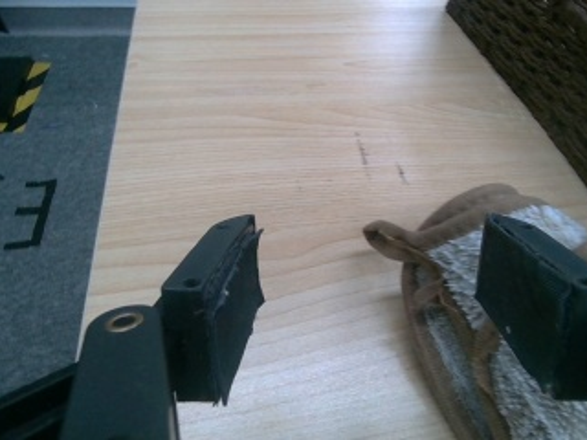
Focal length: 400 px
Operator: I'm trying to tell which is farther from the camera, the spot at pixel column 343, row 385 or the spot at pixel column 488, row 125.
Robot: The spot at pixel column 488, row 125.
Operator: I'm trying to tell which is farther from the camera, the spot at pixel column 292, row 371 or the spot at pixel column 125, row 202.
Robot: The spot at pixel column 125, row 202.
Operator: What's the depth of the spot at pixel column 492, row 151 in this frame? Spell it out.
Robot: Twenty-five centimetres.
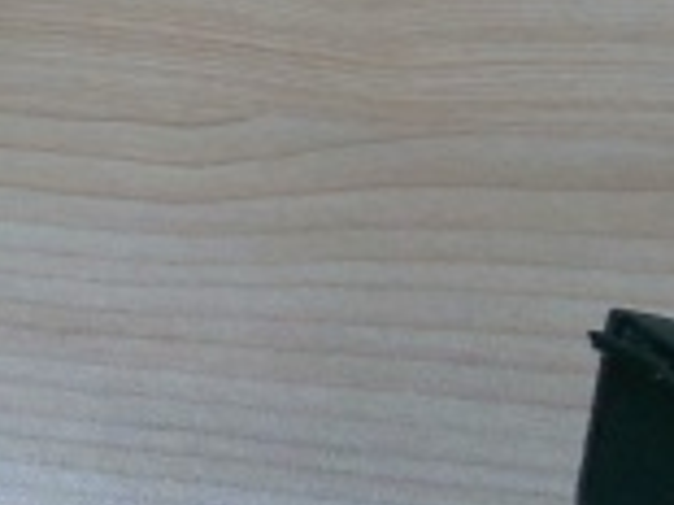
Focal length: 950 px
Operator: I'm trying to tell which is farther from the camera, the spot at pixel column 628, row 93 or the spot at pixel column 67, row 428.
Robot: The spot at pixel column 628, row 93.
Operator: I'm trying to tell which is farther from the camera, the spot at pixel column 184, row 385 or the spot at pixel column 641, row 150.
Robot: The spot at pixel column 641, row 150.
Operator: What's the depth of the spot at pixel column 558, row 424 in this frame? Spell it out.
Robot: Sixteen centimetres.
